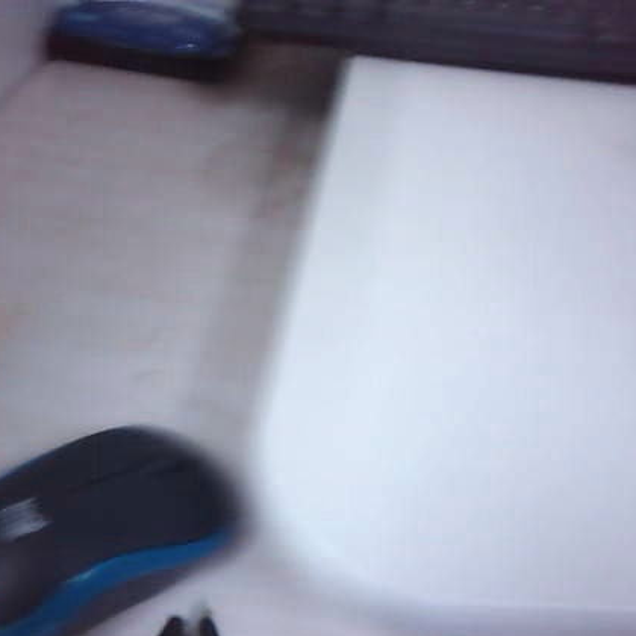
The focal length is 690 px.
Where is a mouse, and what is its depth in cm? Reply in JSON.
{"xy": [85, 530], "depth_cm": 19.4}
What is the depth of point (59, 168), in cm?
38.9
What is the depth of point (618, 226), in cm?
28.5
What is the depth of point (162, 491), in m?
0.211
